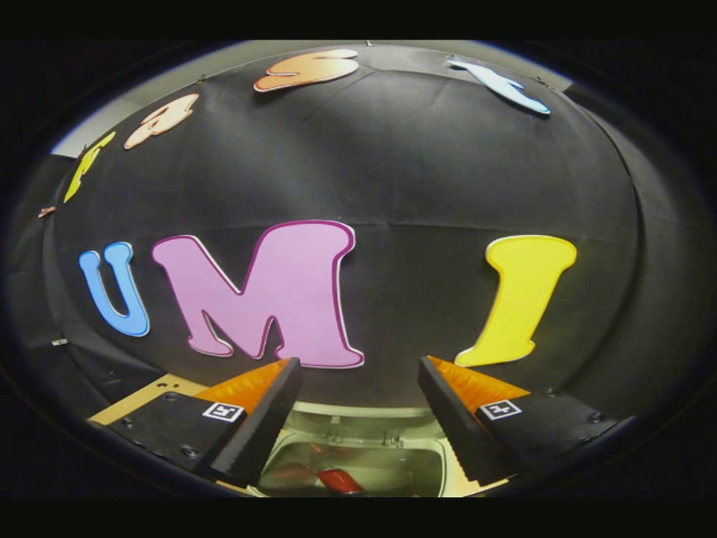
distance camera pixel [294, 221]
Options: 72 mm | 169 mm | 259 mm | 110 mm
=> 259 mm
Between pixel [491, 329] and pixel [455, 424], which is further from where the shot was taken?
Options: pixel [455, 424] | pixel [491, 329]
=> pixel [491, 329]
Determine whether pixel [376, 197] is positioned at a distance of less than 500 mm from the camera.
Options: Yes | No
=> Yes
